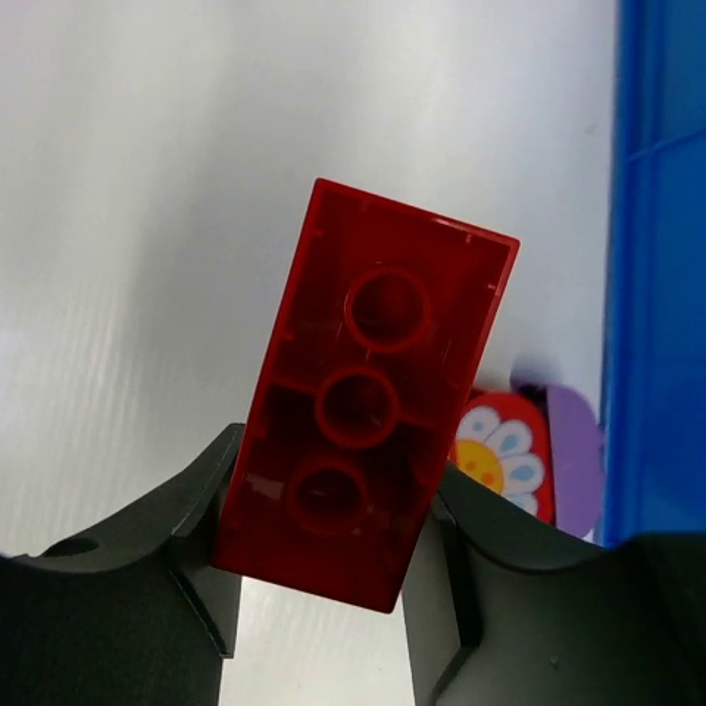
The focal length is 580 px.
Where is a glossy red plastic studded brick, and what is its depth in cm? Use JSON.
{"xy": [364, 441], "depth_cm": 8.8}
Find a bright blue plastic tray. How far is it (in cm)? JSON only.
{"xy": [702, 221], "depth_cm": 19.8}
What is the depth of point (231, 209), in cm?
22.2
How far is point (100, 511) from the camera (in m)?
0.22
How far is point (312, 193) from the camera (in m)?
0.08
